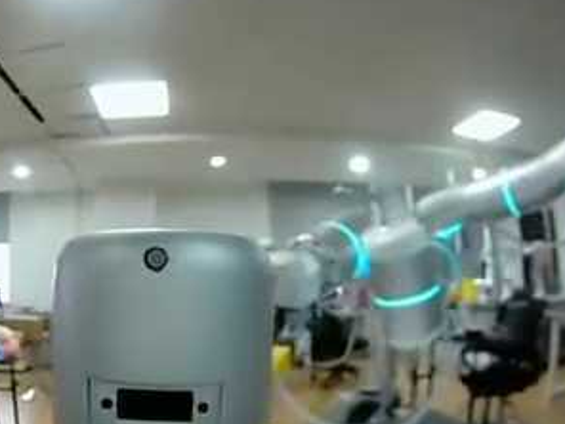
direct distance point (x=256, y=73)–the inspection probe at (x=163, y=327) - 3.16 m.
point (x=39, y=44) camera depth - 2.12 m.
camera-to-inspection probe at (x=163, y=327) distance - 0.07 m.
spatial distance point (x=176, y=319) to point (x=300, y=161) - 4.87 m.
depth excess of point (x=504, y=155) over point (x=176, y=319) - 4.81 m.
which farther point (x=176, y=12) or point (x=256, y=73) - Point (x=256, y=73).
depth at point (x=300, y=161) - 4.89 m.
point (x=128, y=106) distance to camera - 3.18 m.
